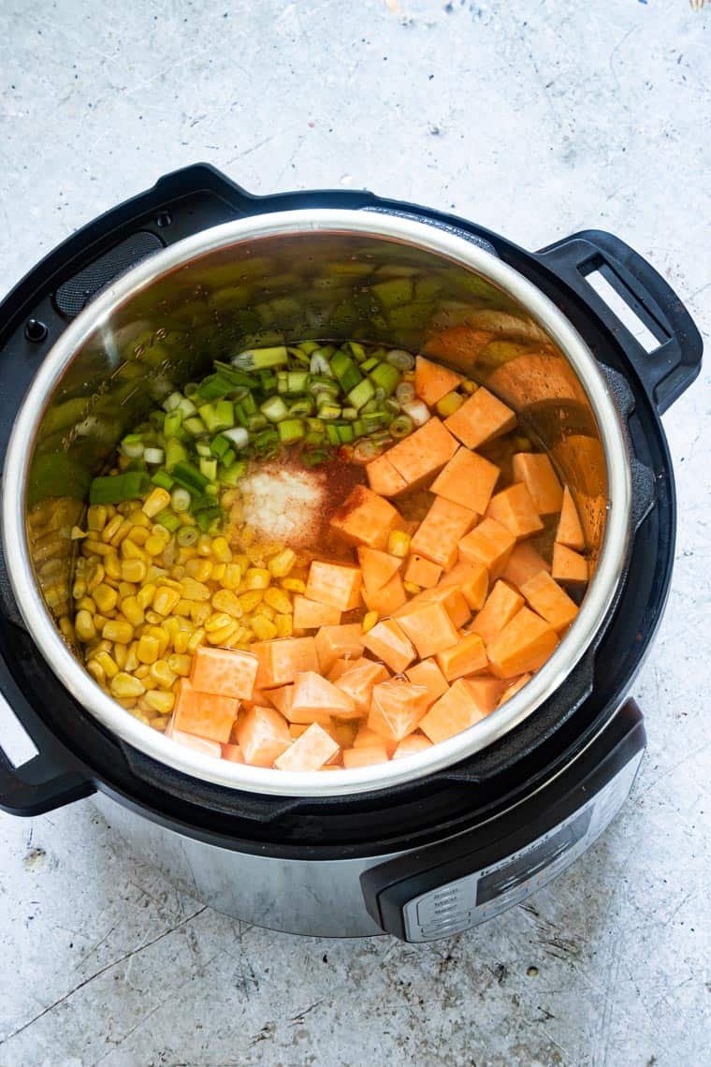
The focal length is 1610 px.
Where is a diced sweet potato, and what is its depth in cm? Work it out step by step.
Pixel: (442, 532)
Endpoints: (428, 558), (458, 504)
Size in the image = sqrt((458 - 428)^2 + (558 - 504)^2) = 62 px
Physical size: about 2.6 cm
Depth = focal length * physical size / size in the image = 1610 * 2.6 / 62 = 67.5 cm
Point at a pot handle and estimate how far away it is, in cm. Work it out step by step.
Pixel: (641, 299)
Endpoints: (573, 234), (692, 381)
Size in the image = sqrt((692 - 573)^2 + (381 - 234)^2) = 189 px
Physical size: about 7.4 cm
Depth = focal length * physical size / size in the image = 1610 * 7.4 / 189 = 63.0 cm
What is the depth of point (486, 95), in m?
0.808
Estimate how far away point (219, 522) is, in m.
0.702
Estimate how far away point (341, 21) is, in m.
0.822
